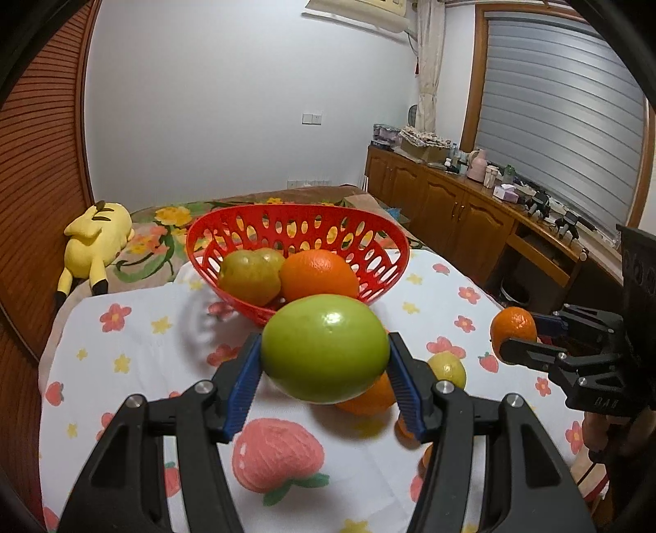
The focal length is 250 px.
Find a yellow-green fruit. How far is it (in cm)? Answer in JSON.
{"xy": [250, 275], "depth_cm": 23.5}
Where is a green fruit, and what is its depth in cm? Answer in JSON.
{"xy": [325, 347], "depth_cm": 9.1}
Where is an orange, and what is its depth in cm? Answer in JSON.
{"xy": [318, 273], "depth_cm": 26.6}
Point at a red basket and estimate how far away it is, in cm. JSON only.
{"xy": [381, 250], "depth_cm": 31.8}
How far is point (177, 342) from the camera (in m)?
0.247
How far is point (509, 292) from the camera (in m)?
1.336
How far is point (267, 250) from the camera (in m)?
0.316
